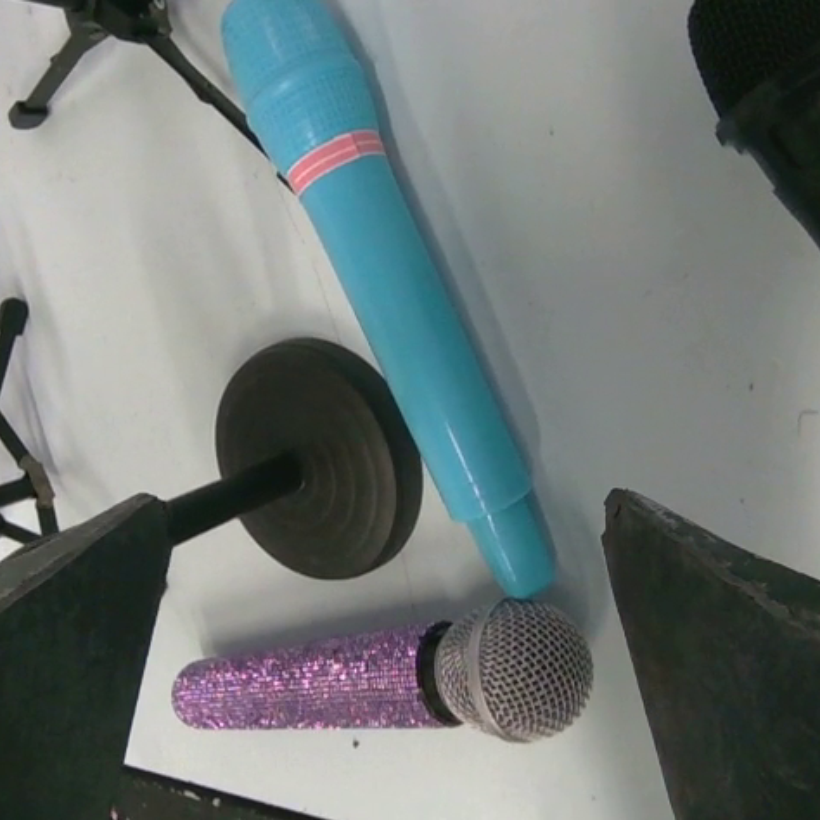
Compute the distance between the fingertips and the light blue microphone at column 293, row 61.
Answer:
17.2 cm
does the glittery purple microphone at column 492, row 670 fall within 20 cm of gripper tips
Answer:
Yes
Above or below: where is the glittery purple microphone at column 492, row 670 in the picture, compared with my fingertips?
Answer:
Below
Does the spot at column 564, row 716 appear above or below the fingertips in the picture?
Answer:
Below
